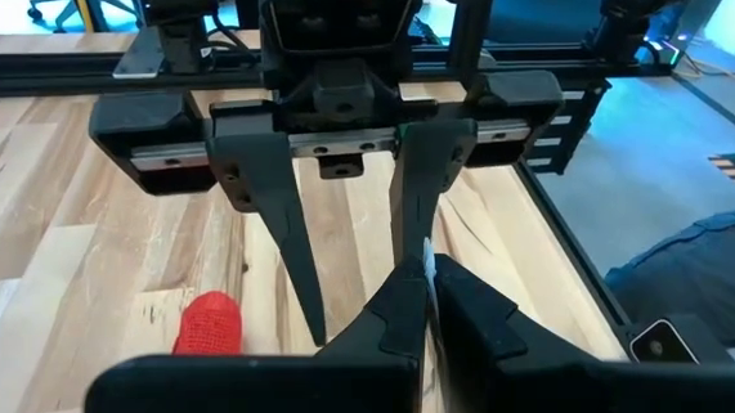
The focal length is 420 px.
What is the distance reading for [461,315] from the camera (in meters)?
0.070

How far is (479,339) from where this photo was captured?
0.063 meters

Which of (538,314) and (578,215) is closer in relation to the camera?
(538,314)

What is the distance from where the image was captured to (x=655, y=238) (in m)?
1.368

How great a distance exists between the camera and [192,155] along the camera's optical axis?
0.170m

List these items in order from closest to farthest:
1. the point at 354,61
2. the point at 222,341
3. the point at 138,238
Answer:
the point at 354,61 → the point at 222,341 → the point at 138,238

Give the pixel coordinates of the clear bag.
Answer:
[426, 265]

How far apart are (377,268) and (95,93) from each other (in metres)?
0.429

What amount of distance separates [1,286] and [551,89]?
0.408m

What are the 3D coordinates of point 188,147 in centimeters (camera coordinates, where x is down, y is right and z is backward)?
(-2.4, -7.1, -16.7)

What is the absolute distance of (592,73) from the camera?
592 mm

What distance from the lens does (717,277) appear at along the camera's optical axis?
0.567 m

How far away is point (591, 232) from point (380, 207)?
48.34 inches

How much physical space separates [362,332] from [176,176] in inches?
5.84

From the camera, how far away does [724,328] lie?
22.18 inches

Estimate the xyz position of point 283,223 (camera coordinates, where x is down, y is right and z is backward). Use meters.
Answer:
(0.006, -0.032, -0.162)

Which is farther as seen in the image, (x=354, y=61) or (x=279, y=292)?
(x=279, y=292)

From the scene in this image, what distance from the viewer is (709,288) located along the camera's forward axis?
0.567 metres
